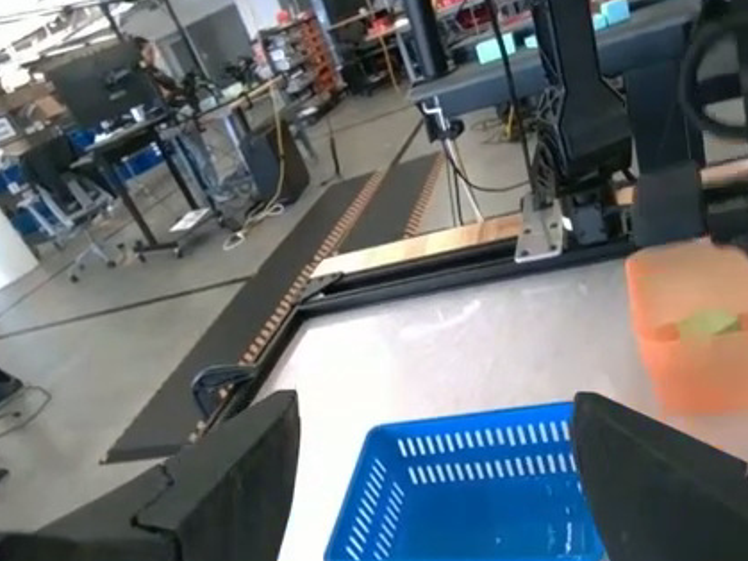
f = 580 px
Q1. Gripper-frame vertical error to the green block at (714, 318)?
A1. down by 0.089 metres

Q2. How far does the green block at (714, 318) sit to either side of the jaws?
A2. right by 0.227 metres

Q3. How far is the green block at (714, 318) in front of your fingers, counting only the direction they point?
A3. 0.294 metres

